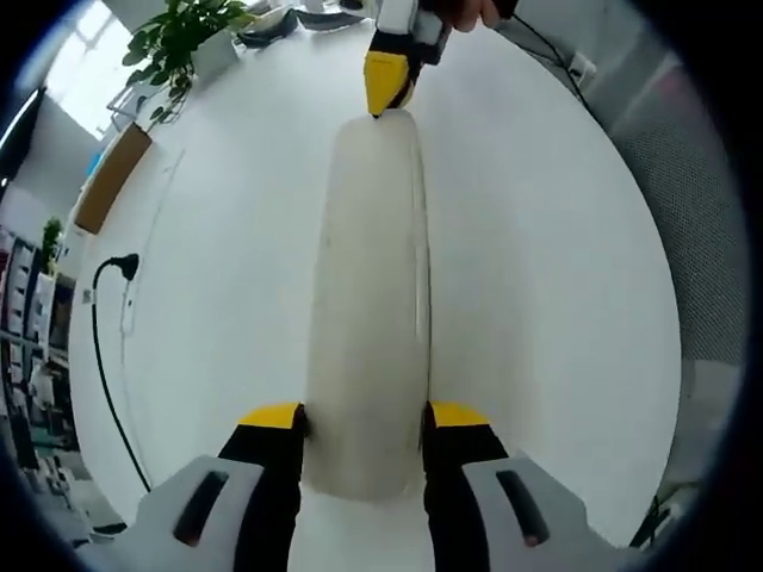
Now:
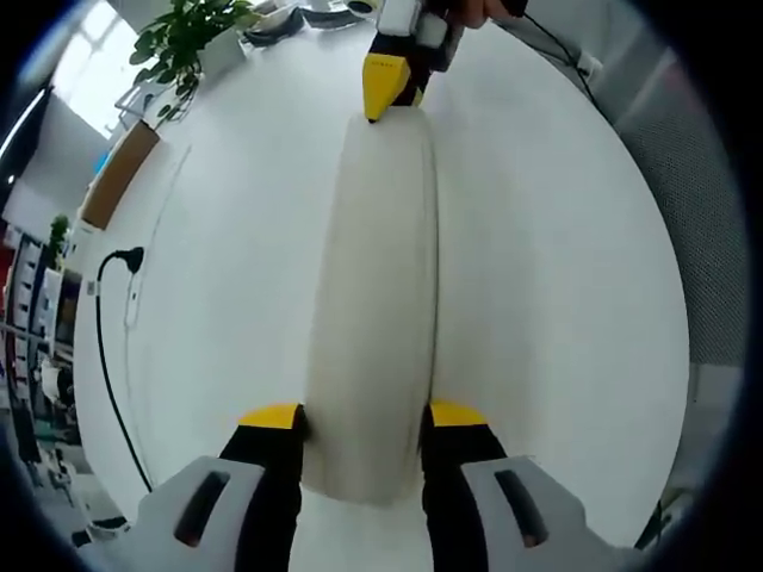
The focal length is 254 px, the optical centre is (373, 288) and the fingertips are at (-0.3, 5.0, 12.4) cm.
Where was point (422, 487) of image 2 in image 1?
[423, 487]
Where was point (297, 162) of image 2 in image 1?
[291, 167]
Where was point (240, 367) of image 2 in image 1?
[240, 373]
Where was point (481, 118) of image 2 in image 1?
[470, 116]
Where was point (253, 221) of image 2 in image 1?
[249, 226]
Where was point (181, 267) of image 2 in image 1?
[178, 273]
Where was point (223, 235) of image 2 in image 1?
[219, 241]
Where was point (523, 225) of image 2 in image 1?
[513, 226]
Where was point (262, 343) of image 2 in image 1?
[262, 349]
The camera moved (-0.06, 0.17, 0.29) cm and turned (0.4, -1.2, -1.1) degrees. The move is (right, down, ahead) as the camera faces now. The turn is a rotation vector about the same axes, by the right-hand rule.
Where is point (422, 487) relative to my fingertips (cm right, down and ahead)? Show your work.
Same point in image 1: (423, 487)
Lens distortion: too large to triangulate
Depth ~ 9.6 cm
Right of the camera ~ 2.4 cm
Down from the camera ~ 10.0 cm
From the fingertips = (right, down, depth) - fingertips = (2.4, 10.0, 9.6) - (-0.3, 5.0, 12.4) = (2.7, 5.0, -2.8) cm
Between the fingers? no
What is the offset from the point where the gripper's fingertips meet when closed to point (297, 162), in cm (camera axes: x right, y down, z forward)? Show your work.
Same point in image 1: (291, 167)
Lens distortion: too large to triangulate
Depth ~ 19.2 cm
Right of the camera ~ -6.6 cm
Down from the camera ~ -10.9 cm
From the fingertips = (right, down, depth) - fingertips = (-6.6, -10.9, 19.2) - (-0.3, 5.0, 12.4) = (-6.3, -15.9, 6.8) cm
Between the fingers? no
